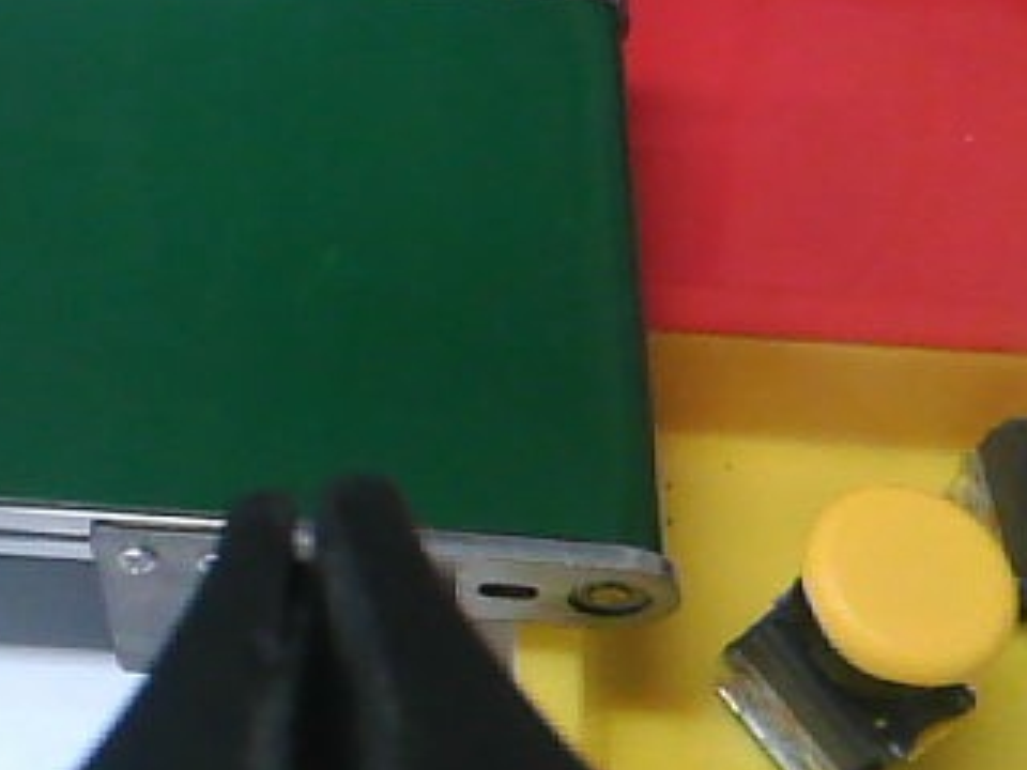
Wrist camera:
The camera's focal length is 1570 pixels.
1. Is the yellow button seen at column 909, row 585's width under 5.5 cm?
Yes.
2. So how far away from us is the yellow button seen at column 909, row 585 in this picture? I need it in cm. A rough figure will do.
29 cm.
